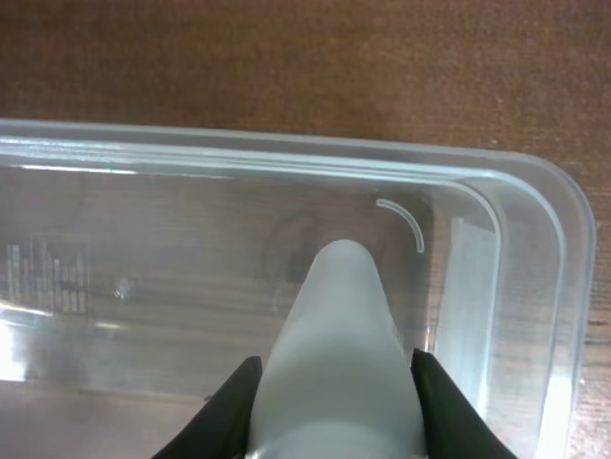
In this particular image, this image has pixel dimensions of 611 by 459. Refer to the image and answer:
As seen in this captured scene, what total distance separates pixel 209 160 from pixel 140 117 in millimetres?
38

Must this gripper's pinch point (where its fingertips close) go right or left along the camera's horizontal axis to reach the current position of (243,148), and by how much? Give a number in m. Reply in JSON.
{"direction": "left", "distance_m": 0.032}

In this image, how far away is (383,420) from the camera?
0.07m

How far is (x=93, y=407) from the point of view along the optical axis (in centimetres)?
21.7

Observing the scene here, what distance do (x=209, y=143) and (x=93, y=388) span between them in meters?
0.14

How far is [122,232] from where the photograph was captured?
20.3cm

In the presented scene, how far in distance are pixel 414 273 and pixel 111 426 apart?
0.17 meters

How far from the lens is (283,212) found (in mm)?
194

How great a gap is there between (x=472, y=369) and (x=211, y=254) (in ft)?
0.45

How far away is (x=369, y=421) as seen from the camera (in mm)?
70

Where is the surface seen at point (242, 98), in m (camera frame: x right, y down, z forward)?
(-0.029, -0.060, 0.189)

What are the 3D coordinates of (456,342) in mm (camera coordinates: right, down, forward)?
(72, 54, 194)

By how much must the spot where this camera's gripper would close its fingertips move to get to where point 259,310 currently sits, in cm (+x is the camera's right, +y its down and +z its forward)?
(-2.5, 0.5, 10.6)

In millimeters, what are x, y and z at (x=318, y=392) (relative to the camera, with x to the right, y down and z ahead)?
(2, 29, 74)

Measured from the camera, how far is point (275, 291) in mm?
199

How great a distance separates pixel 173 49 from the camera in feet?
0.62

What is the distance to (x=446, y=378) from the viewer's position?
0.08 meters

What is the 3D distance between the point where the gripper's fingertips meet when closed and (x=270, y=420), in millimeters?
22

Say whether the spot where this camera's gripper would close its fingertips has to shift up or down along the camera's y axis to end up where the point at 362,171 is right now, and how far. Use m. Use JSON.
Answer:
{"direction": "up", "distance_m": 0.061}

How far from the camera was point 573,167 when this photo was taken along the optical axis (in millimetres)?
177

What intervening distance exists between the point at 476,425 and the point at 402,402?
0.051 ft

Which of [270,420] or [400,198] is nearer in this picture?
[270,420]

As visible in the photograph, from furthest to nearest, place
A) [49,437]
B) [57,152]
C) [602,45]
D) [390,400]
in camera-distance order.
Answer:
1. [49,437]
2. [57,152]
3. [602,45]
4. [390,400]

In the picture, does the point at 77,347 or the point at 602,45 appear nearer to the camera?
the point at 602,45

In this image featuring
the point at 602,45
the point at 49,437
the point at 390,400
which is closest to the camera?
the point at 390,400

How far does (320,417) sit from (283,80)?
153mm

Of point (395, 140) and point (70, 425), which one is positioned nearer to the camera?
point (395, 140)
